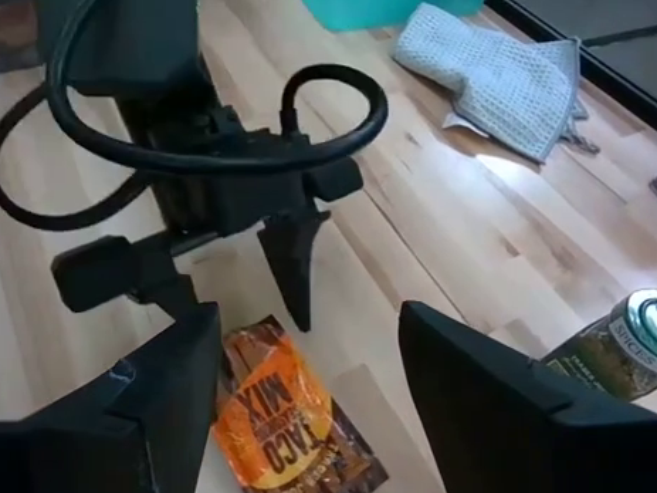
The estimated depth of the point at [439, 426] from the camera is 4 inches.
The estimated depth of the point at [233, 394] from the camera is 11 inches.
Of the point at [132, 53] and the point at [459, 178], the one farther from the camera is the point at [459, 178].
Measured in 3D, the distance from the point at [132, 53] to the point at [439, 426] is 6 inches.
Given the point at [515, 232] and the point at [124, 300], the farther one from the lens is the point at [515, 232].
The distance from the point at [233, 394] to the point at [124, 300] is 4 inches.
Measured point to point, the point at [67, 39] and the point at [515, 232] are 15 inches apart.
